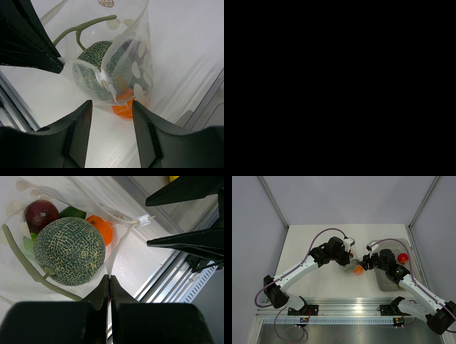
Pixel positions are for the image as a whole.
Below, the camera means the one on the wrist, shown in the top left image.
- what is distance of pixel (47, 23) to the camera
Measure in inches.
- About 18.8 in
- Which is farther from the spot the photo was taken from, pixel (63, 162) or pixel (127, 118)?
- Pixel (127, 118)
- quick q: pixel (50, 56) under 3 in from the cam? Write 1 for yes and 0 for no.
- 0
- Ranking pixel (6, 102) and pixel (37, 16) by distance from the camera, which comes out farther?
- Pixel (6, 102)
